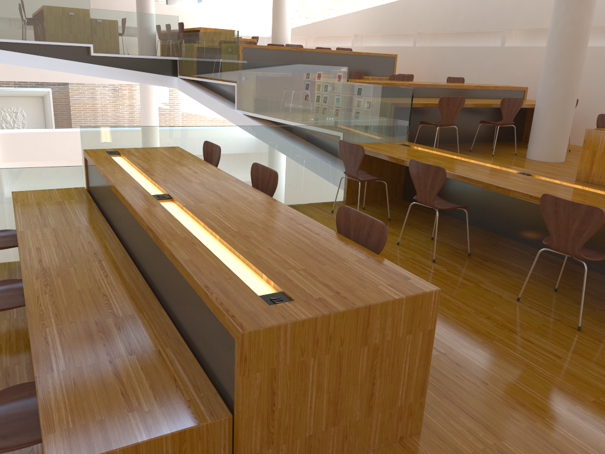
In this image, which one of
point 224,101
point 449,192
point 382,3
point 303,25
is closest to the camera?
point 449,192

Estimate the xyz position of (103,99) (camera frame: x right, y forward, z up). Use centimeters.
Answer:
(-542, 1429, 349)

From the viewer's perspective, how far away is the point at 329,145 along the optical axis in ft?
16.8

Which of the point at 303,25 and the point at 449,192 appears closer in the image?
the point at 449,192

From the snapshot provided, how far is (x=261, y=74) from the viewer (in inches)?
307

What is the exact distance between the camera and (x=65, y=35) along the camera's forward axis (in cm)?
933

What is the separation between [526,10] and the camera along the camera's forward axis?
821cm

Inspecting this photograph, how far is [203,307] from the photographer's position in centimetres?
181

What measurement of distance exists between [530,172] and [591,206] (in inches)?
55.2

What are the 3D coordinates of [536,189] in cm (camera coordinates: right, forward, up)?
(157, 352, 25)

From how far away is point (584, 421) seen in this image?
7.02 ft

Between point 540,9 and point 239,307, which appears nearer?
point 239,307

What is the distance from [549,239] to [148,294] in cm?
234

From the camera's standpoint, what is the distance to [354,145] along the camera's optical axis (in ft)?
14.8

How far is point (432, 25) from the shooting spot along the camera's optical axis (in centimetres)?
1000

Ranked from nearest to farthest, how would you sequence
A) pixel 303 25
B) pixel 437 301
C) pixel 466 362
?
pixel 437 301
pixel 466 362
pixel 303 25

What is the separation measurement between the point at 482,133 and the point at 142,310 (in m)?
6.40

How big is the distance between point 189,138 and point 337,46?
9268 millimetres

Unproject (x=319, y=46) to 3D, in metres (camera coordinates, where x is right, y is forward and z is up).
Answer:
(0.45, 13.52, 4.66)

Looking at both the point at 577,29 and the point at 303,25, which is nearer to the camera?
the point at 577,29

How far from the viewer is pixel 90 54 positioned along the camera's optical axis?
9672mm

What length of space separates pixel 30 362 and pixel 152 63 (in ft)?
28.4

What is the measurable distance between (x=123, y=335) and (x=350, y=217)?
44.2 inches
